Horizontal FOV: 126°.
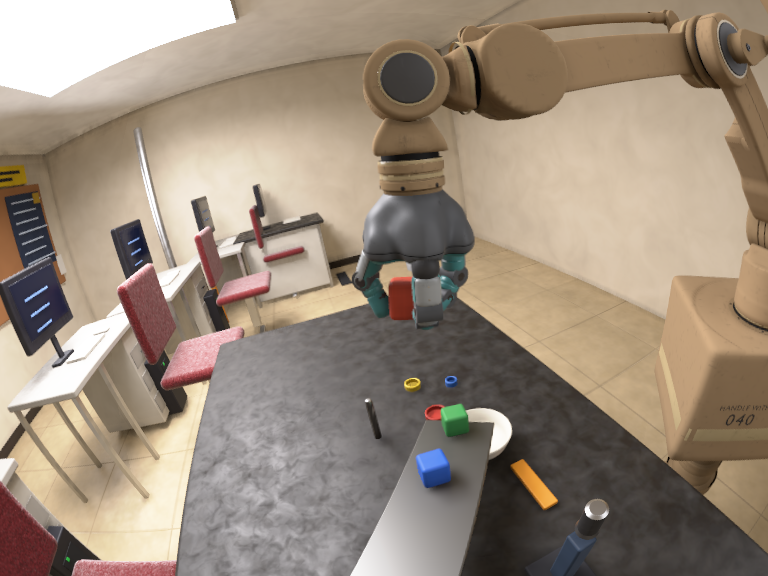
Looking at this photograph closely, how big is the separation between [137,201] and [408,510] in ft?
15.183

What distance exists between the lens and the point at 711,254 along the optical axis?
1545 mm

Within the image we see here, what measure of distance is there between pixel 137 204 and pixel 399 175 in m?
4.608

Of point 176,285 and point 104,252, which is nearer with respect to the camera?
point 176,285

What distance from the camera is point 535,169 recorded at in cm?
312.8

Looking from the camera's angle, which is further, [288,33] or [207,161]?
[207,161]

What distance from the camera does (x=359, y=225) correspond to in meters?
4.481

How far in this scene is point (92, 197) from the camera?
3310mm

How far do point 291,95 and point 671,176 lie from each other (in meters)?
3.969

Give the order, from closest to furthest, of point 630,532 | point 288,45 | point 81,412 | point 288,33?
point 630,532 → point 81,412 → point 288,33 → point 288,45

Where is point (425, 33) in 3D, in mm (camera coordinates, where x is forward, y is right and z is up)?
(3247, 473, 2901)

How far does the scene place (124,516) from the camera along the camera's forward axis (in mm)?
1242

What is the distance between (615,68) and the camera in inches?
10.60

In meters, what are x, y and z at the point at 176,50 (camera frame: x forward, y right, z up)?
(2.125, -1.761, 2.016)

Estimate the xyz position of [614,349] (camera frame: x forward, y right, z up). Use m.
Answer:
(1.929, 1.509, -0.403)

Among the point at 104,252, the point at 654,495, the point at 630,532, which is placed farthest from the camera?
the point at 104,252

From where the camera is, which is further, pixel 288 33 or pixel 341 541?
pixel 288 33

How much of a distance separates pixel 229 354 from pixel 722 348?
1.396 m

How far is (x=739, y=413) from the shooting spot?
1.229 ft

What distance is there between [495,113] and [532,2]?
3300mm

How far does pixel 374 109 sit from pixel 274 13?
2.838 meters

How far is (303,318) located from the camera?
3.266 metres

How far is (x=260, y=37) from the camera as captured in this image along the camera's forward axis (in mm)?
2492
